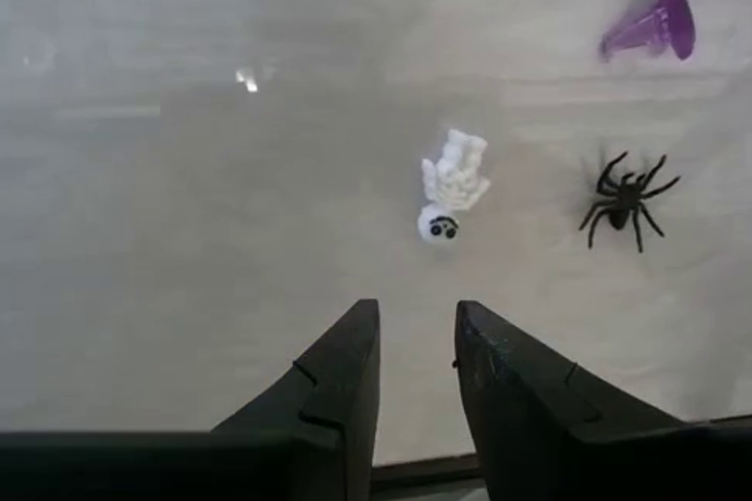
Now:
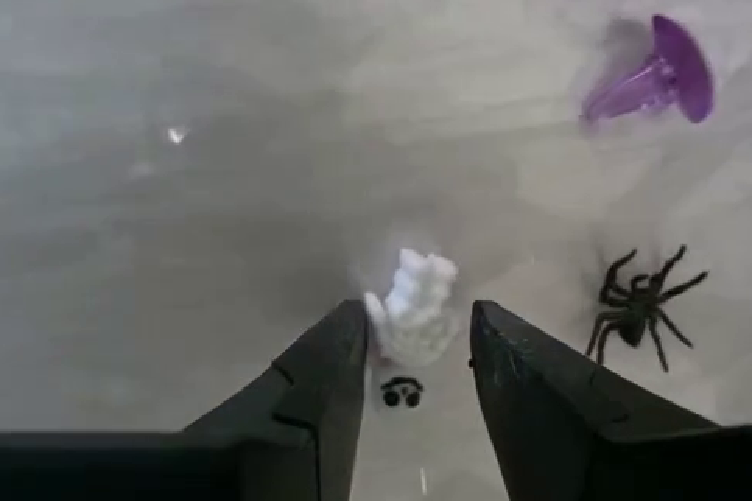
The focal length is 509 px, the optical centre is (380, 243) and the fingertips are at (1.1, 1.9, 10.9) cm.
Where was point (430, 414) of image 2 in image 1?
[461, 252]
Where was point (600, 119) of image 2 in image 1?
[612, 50]
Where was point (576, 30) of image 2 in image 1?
out of view
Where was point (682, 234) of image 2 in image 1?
[665, 146]
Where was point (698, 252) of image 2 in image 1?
[675, 162]
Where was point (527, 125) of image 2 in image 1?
[554, 51]
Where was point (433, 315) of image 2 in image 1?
[469, 175]
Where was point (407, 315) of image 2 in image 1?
[451, 173]
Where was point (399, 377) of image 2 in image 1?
[441, 216]
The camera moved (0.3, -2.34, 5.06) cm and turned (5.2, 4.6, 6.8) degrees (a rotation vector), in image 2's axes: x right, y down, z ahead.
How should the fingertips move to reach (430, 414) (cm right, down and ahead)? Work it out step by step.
Match in image 1: (461, 252)
Lens distortion: small
Without the rotation = (461, 252) rotated by (-5.2, -4.6, -6.8) degrees = (423, 291)
Shift in y = 291 - 414 = -123 px
Pixels from centre = 291 - 243 = 48 px
Depth = (focal length * move down - pixels from centre * move ahead) / shift = (509 * (-2.34) - 48 * 5.06) / (-123) = (-1191.06 - 242.88) / (-123) = -1433.94 / (-123) = 11.7 cm
Right of the camera = (x - centre x) * depth / focal length = (430 - 380) * 11.7 / 509 = 1.1 cm
Down from the camera = (y - centre y) * depth / focal length = (414 - 243) * 11.7 / 509 = 3.9 cm
From the fingertips = (right, down, depth) - fingertips = (1.1, 3.9, 11.7) - (1.1, 1.9, 10.9) = (0.0, 2.0, 0.8) cm
Between the fingers? no
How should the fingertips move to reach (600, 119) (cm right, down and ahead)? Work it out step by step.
Match in image 1: (612, 50)
Lens distortion: small
Without the rotation = (612, 50) rotated by (-5.2, -4.6, -6.8) degrees = (538, 84)
Shift in x = 538 - 600 = -62 px
Pixels from centre = 538 - 380 = 158 px
Depth = (focal length * move right - pixels from centre * move ahead) / shift = (509 * 0.3 - 158 * 5.06) / (-62) = (152.7 - 799.48) / (-62) = -646.78 / (-62) = 10.4 cm
Right of the camera = (x - centre x) * depth / focal length = (600 - 380) * 10.4 / 509 = 4.5 cm
Down from the camera = (y - centre y) * depth / focal length = (119 - 243) * 10.4 / 509 = -2.5 cm
From the fingertips = (right, down, depth) - fingertips = (4.5, -2.5, 10.4) - (1.1, 1.9, 10.9) = (3.4, -4.4, -0.5) cm
Between the fingers? no
